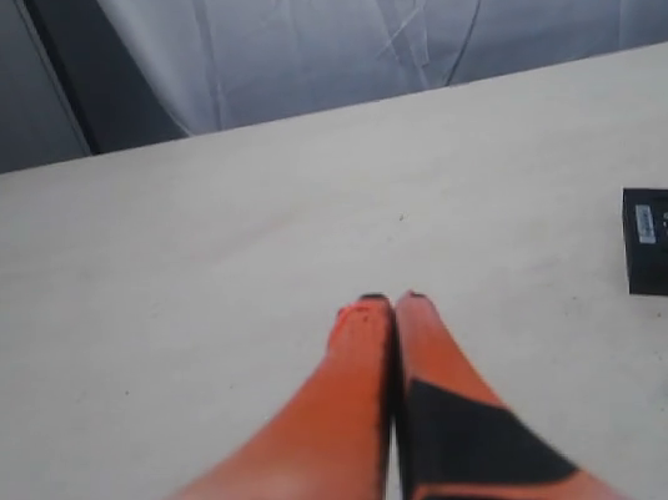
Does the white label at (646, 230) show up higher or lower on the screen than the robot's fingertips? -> Higher
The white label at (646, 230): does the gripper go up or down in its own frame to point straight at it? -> Down
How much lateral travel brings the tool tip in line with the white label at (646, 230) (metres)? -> Right: 0.165 m
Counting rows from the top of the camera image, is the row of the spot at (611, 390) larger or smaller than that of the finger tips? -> Larger
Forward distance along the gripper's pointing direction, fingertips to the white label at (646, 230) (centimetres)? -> 26.1 cm
